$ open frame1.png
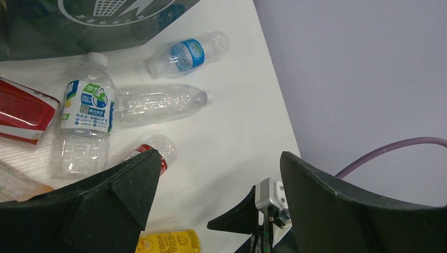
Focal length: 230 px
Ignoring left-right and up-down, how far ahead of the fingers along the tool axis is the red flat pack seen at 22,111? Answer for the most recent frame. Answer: 10.1 centimetres
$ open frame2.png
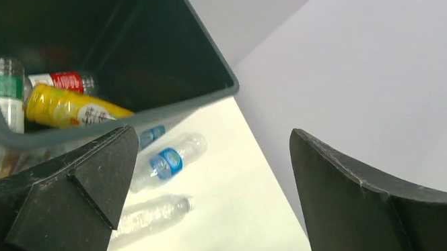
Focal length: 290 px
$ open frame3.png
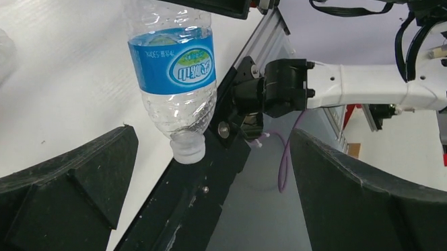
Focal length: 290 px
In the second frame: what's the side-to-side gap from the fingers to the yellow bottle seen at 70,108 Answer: 23.6 centimetres left
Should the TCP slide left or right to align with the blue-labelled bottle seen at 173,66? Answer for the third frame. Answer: left
